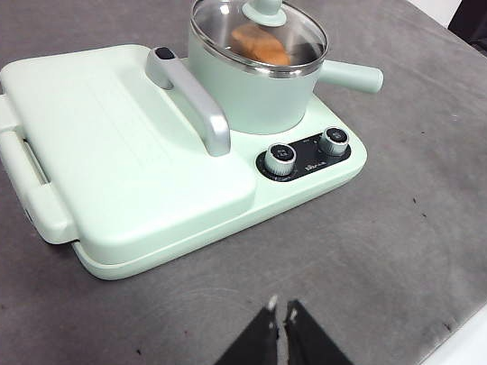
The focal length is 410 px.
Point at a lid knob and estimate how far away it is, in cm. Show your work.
Position in the image: (272, 15)
Opposite edges: (243, 13), (284, 13)
Size in pixels = 284 - 243 = 41 px
Physical size ≈ 4.4 cm
Distance = focal length · physical size / size in pixels = 410 · 4.4 / 41 = 44.0 cm
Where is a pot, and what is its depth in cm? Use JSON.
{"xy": [256, 51], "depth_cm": 44.8}
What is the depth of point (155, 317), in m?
0.380
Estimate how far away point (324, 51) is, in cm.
46.4
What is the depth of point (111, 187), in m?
0.349
